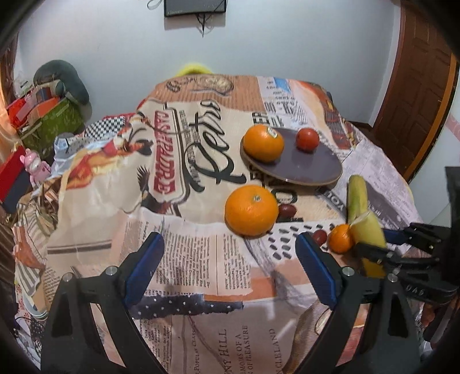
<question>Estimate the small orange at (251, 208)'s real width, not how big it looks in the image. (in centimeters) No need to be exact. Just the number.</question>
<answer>6</answer>
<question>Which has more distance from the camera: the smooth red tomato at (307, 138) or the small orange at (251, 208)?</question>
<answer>smooth red tomato</answer>
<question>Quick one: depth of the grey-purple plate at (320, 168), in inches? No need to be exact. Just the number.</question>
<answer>12</answer>
